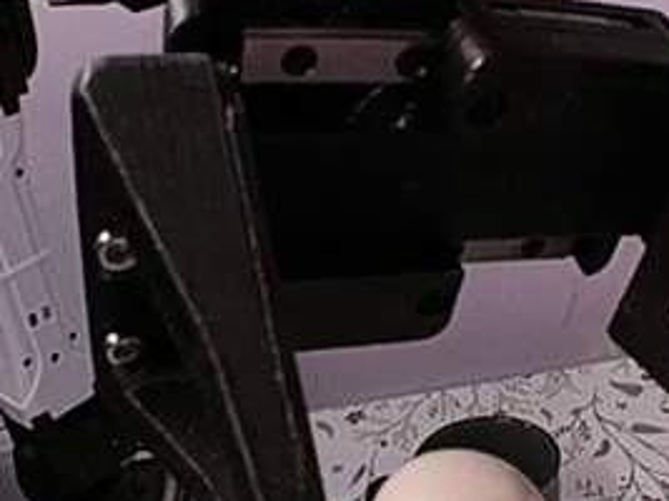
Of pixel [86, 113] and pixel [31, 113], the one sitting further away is pixel [31, 113].
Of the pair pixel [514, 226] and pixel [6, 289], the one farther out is pixel [6, 289].
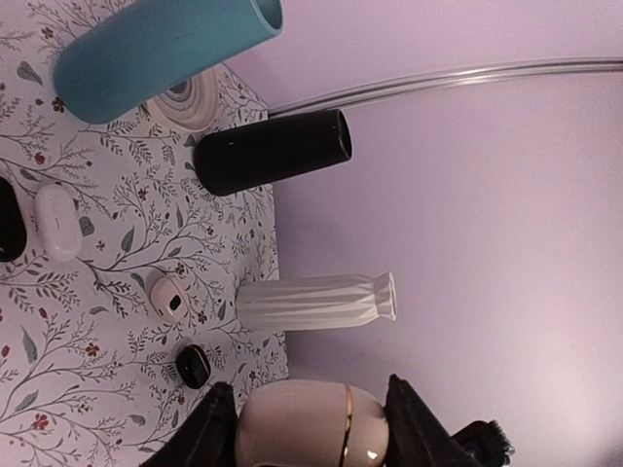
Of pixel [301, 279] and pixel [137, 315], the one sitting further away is pixel [301, 279].
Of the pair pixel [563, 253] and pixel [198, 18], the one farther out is pixel [563, 253].
